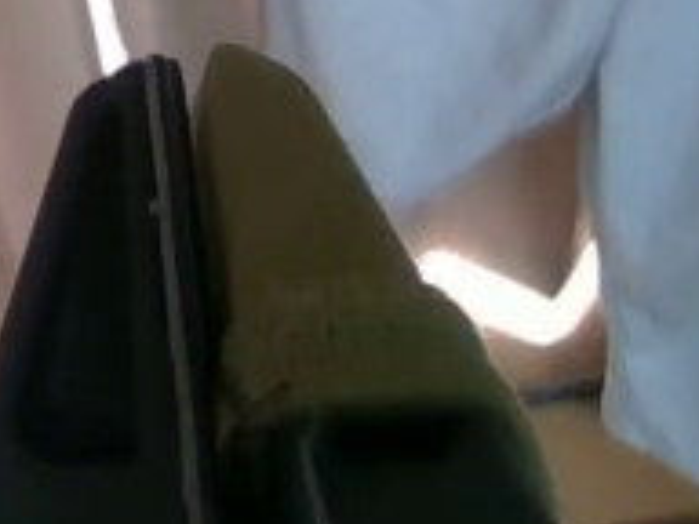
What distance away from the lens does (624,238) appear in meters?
0.843

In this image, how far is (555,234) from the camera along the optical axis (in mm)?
1288

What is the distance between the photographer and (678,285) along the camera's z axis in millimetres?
865

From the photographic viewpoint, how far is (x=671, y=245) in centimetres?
83.0

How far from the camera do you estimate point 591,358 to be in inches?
51.89

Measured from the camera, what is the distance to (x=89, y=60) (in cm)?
88.8

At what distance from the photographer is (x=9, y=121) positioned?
0.983 m
